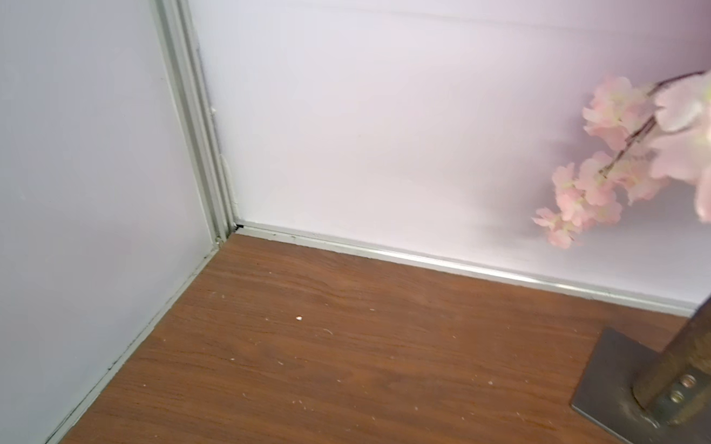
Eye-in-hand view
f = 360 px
How much distance separates the camera from the spot at pixel (604, 425)? 33.3 cm
Tell me how far into the scene the spot at pixel (455, 163) sits, measured from the camera. 47.5 cm
What distance is the spot at pixel (614, 261) from the camera at? 47.3 cm
